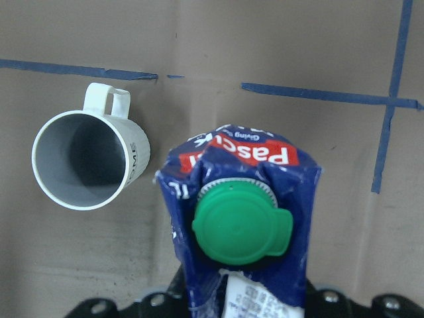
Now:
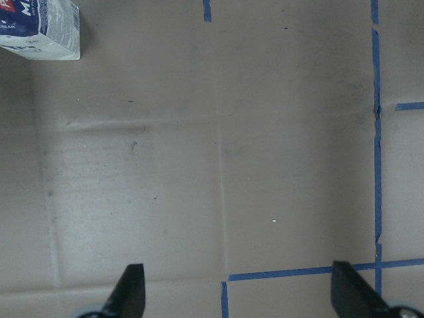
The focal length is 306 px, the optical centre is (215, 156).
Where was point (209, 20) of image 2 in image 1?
[378, 192]
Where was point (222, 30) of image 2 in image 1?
[390, 204]
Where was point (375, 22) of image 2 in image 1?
out of view
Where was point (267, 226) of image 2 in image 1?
out of view
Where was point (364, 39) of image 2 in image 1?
out of view
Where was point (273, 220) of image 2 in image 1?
out of view
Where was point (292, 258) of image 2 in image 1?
out of view
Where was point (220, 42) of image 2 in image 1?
[385, 218]
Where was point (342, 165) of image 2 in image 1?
out of view
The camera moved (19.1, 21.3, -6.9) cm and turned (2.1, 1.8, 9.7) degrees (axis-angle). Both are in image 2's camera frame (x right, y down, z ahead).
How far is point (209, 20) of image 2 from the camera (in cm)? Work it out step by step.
Match in image 1: (378, 192)
Lens distortion: small
With the camera's turn undone = (378, 192) rotated by (-2.1, -1.8, -9.7) degrees = (371, 176)
Parallax in x = 371 − 209 = 162 px
Pixels from centre = 371 − 215 = 156 px
Depth = (focal length × move right − pixels from centre × move ahead) ÷ parallax = (306 × 19.1 − 156 × (-6.9)) ÷ 162 = (5844.6 − (-1076.4)) ÷ 162 = 6921 ÷ 162 = 42.7 cm
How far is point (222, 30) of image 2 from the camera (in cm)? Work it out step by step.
Match in image 1: (390, 204)
Lens distortion: small
With the camera's turn undone = (390, 204) rotated by (-2.1, -1.8, -9.7) degrees = (385, 185)
Parallax in x = 385 − 222 = 163 px
Pixels from centre = 385 − 215 = 170 px
Depth = (focal length × move right − pixels from centre × move ahead) ÷ parallax = (306 × 19.1 − 170 × (-6.9)) ÷ 163 = (5844.6 − (-1173)) ÷ 163 = 7017.6 ÷ 163 = 43.1 cm
